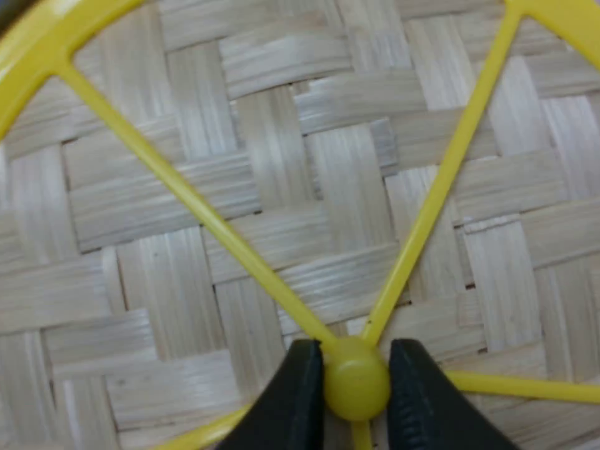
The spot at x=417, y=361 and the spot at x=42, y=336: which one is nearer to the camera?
the spot at x=417, y=361
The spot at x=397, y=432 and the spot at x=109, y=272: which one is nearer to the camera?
the spot at x=397, y=432
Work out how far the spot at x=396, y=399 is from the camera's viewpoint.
101 mm
